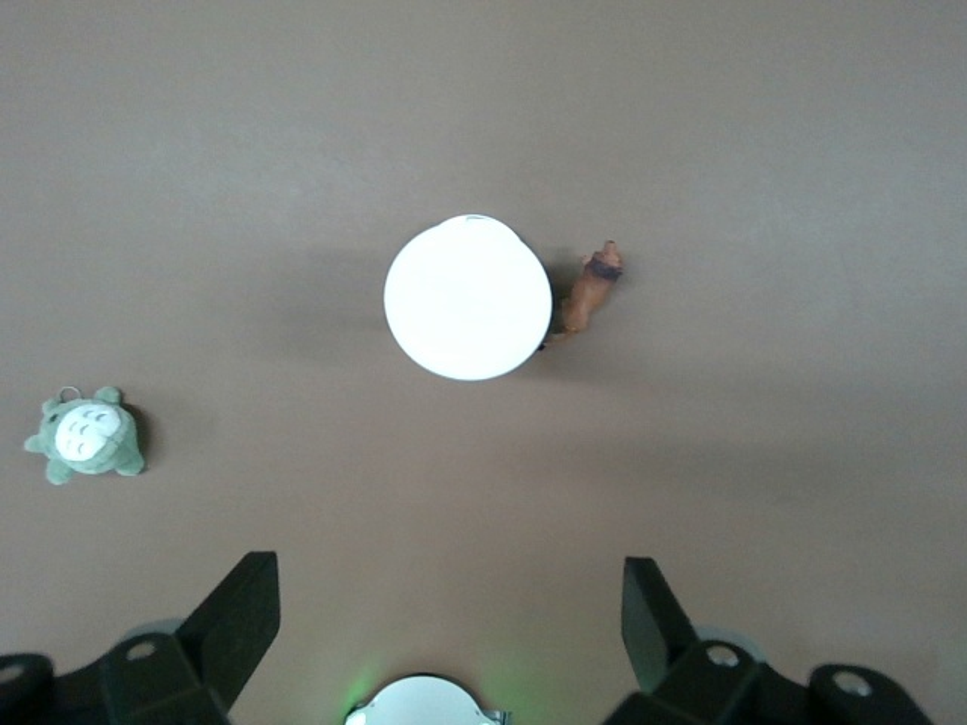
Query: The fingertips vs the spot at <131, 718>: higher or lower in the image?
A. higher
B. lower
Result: A
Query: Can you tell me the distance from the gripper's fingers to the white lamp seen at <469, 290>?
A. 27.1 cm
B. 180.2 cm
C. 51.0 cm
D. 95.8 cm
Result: A
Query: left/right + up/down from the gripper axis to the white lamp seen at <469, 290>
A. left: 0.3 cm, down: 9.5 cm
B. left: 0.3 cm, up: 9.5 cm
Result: B
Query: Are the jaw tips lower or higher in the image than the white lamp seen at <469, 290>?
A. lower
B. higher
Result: A
